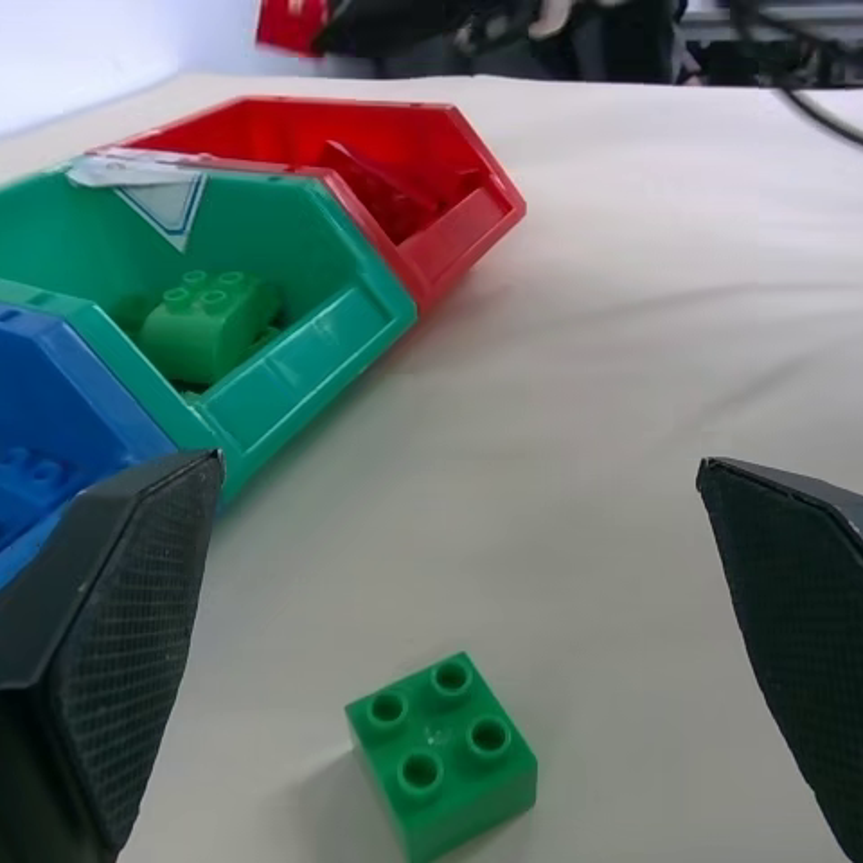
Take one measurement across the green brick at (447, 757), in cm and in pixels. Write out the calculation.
True size ≈ 3.6 cm
Edge pixels: (409, 677), (482, 831)
Size in the image = √((482 - 409)² + (831 - 677)²) = 170 px
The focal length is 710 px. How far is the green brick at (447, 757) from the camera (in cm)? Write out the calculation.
Distance from the camera = focal length × true size / size in the image = 710 × 3.6 / 170 = 15.0 cm
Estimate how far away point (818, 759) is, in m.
0.07
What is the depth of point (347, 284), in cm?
27.5
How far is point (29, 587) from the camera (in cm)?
6.4
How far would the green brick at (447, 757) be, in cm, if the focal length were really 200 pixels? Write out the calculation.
Distance from the camera = focal length × true size / size in the image = 200 × 3.6 / 170 = 4.2 cm
